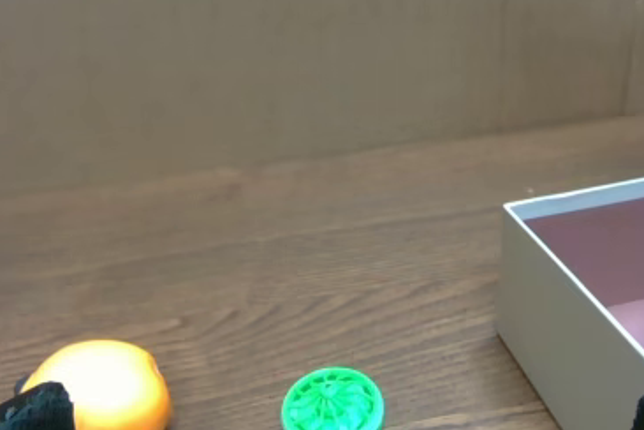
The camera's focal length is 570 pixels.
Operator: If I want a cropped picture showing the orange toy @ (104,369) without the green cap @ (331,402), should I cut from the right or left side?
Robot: right
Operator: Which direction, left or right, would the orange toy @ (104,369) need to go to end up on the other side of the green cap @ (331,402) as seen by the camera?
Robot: right
